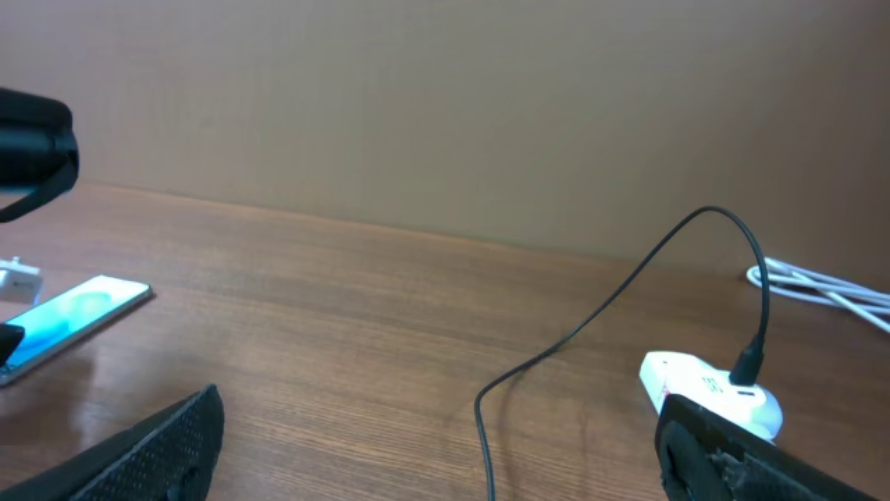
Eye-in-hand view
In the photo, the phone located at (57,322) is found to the left of the gripper.
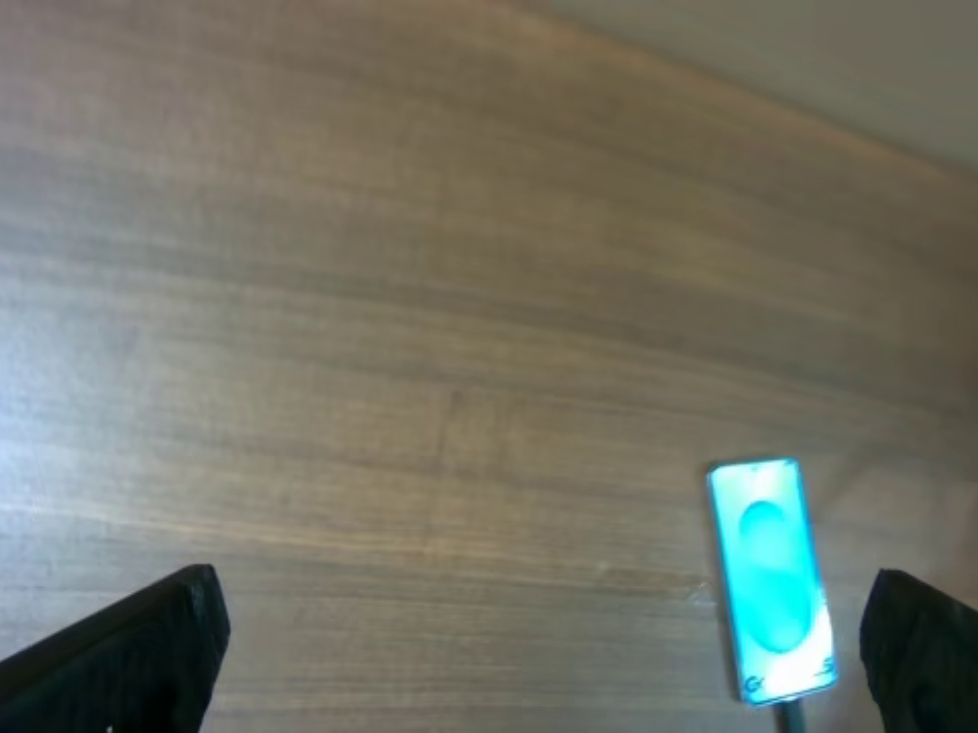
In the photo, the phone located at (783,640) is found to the right of the gripper.
